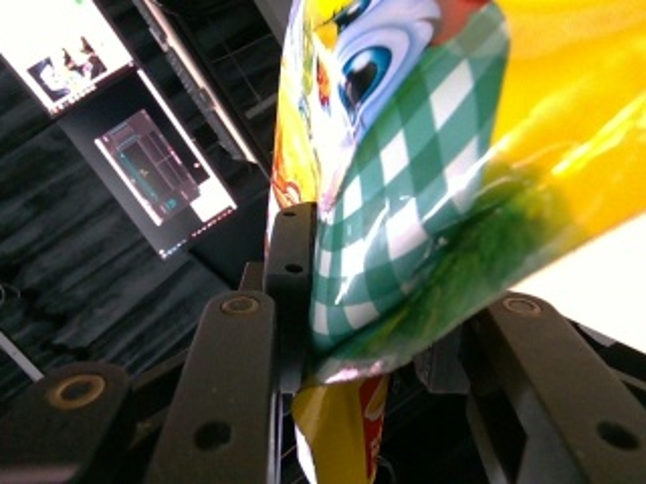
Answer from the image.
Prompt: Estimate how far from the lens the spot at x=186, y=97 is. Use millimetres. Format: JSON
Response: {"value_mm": 1789}

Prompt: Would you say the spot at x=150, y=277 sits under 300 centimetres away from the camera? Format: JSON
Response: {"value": true}

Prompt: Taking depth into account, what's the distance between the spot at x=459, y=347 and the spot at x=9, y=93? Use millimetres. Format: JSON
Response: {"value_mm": 2455}

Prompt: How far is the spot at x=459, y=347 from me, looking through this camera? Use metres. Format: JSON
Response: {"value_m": 0.086}

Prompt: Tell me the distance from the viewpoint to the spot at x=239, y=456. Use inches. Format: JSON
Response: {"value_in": 2.0}

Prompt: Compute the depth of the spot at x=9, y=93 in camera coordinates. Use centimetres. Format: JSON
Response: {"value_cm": 195.3}

